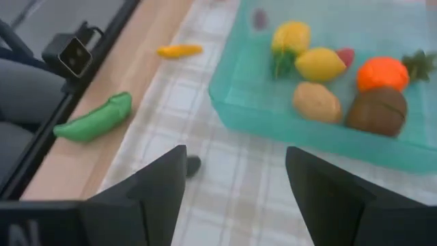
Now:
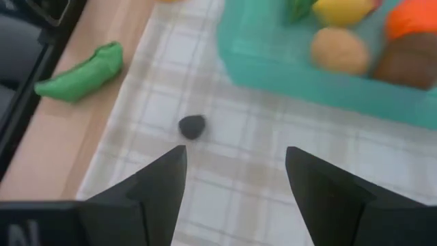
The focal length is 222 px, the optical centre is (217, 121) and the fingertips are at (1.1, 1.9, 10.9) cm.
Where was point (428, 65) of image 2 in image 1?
[391, 116]
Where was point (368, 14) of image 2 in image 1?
[341, 73]
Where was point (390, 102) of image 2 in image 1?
[362, 146]
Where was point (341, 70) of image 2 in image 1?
[318, 118]
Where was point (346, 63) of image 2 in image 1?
[322, 113]
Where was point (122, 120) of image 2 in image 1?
[126, 159]
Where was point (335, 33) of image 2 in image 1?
[313, 87]
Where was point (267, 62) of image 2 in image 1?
[255, 110]
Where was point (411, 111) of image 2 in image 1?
[382, 155]
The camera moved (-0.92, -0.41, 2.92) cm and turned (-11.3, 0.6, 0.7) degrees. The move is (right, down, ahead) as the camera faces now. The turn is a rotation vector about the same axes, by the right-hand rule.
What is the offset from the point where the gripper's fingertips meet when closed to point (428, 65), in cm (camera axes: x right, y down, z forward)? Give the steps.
Match in image 1: (391, 116)
Lens distortion: small
Without the rotation = (391, 116) rotated by (11.3, -0.6, -0.7) degrees = (391, 69)
Shift in x = 391 - 428 = -37 px
Pixels from centre = 391 - 217 = 174 px
Depth = (focal length × move right - pixels from centre × move ahead) / shift = (222 × (-0.92) - 174 × 2.92) / (-37) = (-204.24 - 508.08) / (-37) = -712.32 / (-37) = 19.3 cm
Right of the camera ≈ 18.6 cm
Down from the camera ≈ -4.9 cm
Offset = (right, down, depth) - fingertips = (18.6, -4.9, 19.3) - (1.1, 1.9, 10.9) = (17.5, -6.8, 8.4) cm
If I closed now, would that point be between the fingertips? no
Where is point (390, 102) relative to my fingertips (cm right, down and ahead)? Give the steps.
Match in image 1: (362, 146)
Lens distortion: small
Without the rotation = (362, 146) rotated by (11.3, -0.6, -0.7) degrees = (358, 100)
Shift in x = 358 - 390 = -32 px
Pixels from centre = 358 - 217 = 141 px
Depth = (focal length × move right - pixels from centre × move ahead) / shift = (222 × (-0.92) - 141 × 2.92) / (-32) = (-204.24 - 411.72) / (-32) = -615.96 / (-32) = 19.2 cm
Right of the camera ≈ 15.2 cm
Down from the camera ≈ -1.7 cm
Offset = (right, down, depth) - fingertips = (15.2, -1.7, 19.2) - (1.1, 1.9, 10.9) = (14.1, -3.6, 8.3) cm
If I closed now, would that point be between the fingertips? no
